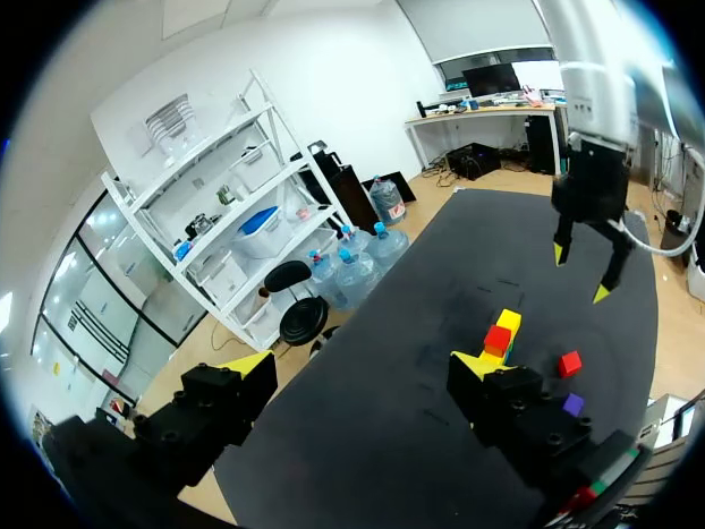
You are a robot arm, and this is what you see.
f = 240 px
Relative to the camera, the spot at pixel x=399, y=227 sits at a depth of 2.11 m.
Relative to the camera, the spot at pixel x=342, y=145 sits at a depth of 2.09 m.
Relative to the camera, the spot at pixel x=404, y=216 sits at a depth of 2.19 m.
